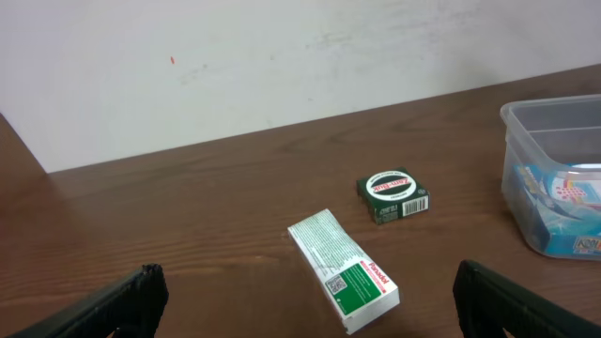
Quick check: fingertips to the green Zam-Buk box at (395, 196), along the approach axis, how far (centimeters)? 21.7 centimeters.
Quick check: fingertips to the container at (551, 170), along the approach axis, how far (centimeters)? 12.6 centimeters.
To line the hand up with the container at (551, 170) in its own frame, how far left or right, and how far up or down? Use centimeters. 18.1 centimeters to the right, then 2.5 centimeters down.
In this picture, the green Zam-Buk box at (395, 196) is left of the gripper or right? Right.
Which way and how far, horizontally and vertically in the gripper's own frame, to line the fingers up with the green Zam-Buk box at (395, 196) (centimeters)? 10.3 centimeters to the right, then 10.2 centimeters down.
